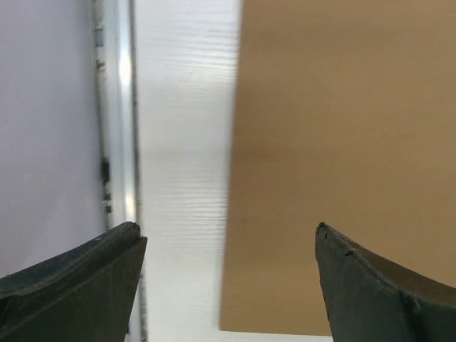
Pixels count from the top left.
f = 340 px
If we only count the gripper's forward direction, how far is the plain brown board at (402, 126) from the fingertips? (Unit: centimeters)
About 11.3 centimeters along the axis.
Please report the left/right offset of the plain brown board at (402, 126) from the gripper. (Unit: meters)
0.124 meters right or so.
